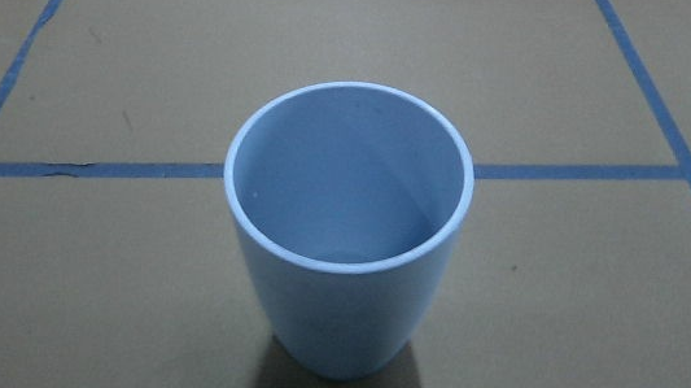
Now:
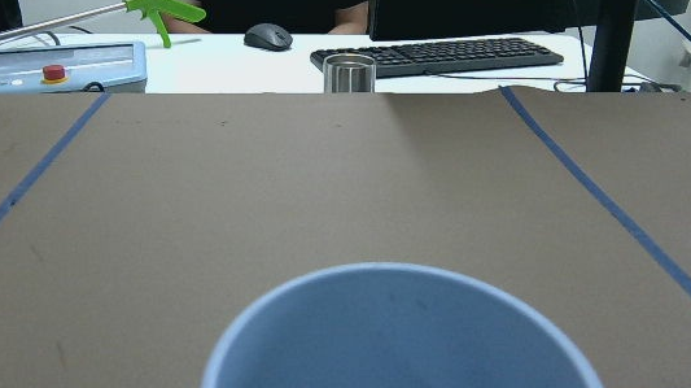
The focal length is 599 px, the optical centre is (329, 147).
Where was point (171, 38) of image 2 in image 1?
out of view
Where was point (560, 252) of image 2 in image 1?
[541, 45]
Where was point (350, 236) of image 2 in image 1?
[359, 26]
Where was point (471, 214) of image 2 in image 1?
[470, 6]
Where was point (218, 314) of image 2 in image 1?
[246, 92]
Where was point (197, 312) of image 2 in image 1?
[229, 89]
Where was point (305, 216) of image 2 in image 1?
[320, 5]
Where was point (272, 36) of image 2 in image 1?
out of view
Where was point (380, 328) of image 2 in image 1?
[349, 124]
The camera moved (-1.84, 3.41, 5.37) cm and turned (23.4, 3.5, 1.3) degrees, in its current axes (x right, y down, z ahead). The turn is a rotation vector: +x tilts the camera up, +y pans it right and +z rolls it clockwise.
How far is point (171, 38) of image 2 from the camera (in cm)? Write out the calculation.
Match in image 1: out of view, so can't triangulate
Estimated depth ≈ 122.6 cm
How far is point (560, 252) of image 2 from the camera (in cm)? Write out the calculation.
Match in image 1: (541, 45)
Lens distortion: small
With the camera's turn undone = (541, 45) rotated by (-23.4, -3.5, -1.3) degrees = (503, 289)
Disparity in x = 503 - 560 = -57 px
Pixels from centre = 503 - 329 = 174 px
Depth = (focal length · move right - pixels from centre · move ahead) / disparity = (599 · (-1.84) - 174 · 5.37) / (-57) = (-1102.16 - 934.38) / (-57) = -2036.54 / (-57) = 35.7 cm
